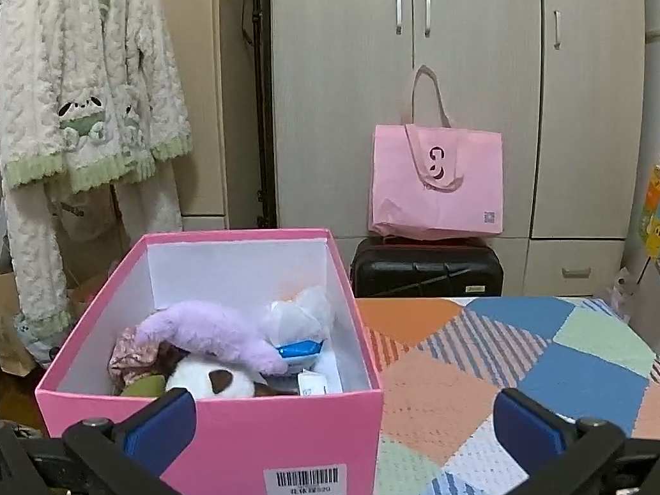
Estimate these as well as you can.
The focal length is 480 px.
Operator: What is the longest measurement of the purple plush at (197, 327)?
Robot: It's about 8.8 cm long.
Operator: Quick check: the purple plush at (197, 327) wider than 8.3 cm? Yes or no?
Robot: No.
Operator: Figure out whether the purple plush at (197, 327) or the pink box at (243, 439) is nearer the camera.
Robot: The pink box is nearer.
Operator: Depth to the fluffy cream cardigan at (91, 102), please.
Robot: Somewhere near 84.1 cm.
